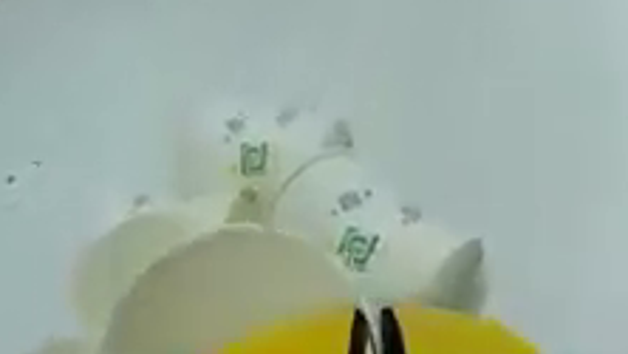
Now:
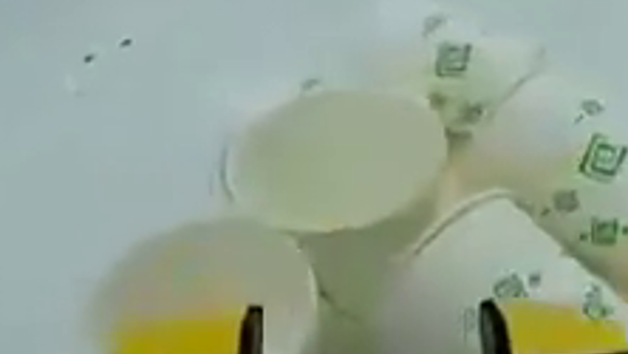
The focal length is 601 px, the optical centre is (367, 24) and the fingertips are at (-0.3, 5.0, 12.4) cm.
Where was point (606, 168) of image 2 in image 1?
[360, 258]
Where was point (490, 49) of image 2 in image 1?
[283, 142]
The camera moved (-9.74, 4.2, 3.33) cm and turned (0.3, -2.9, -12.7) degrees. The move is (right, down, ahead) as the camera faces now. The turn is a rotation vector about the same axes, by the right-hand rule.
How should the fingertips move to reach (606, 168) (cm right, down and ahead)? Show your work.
Same point in image 1: (360, 258)
Lens distortion: too large to triangulate
Estimated depth ~ 20.2 cm
Right of the camera ~ 8.7 cm
Down from the camera ~ 5.2 cm
From the fingertips = (right, down, depth) - fingertips = (8.7, 5.2, 20.2) - (-0.3, 5.0, 12.4) = (9.0, 0.2, 7.8) cm
Would the fingertips close on that exact spot? no
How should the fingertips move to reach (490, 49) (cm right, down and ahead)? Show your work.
Same point in image 1: (283, 142)
Lens distortion: small
Without the rotation = (283, 142) rotated by (-0.3, 2.9, 12.7) degrees = (289, 127)
Shift in x = 289 - 490 = -201 px
Pixels from centre = 289 - 367 = -78 px
Depth = (focal length * move right - pixels from centre * move ahead) / shift = (601 * (-9.74) - (-78) * 3.33) / (-201) = (-5853.74 - (-259.74)) / (-201) = -5594 / (-201) = 27.8 cm
Right of the camera = (x - centre x) * depth / focal length = (490 - 367) * 27.8 / 601 = 5.7 cm
Down from the camera = (y - centre y) * depth / focal length = (49 - 24) * 27.8 / 601 = 1.2 cm
From the fingertips = (right, down, depth) - fingertips = (5.7, 1.2, 27.8) - (-0.3, 5.0, 12.4) = (6.0, -3.8, 15.4) cm
Would the fingertips close on that exact spot? no
